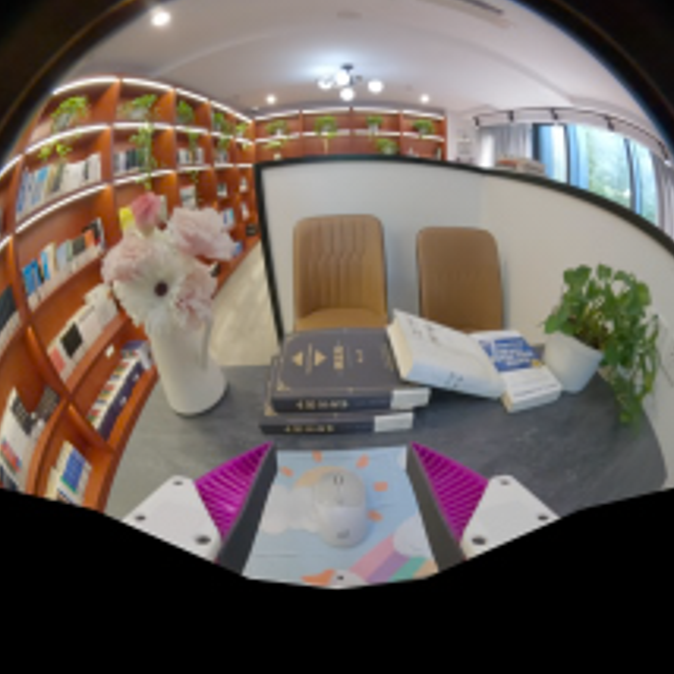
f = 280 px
the spot at pixel 212,348 distance from lens (centimetres): 217
the spot at pixel 442,155 distance from lens (centimetres): 354
the spot at pixel 140,266 distance from lens (centimetres): 25
the spot at pixel 439,162 distance from lens (centimetres): 107
the spot at pixel 373,118 distance from lens (centimetres): 324
the spot at pixel 291,133 distance from lens (centimetres): 338
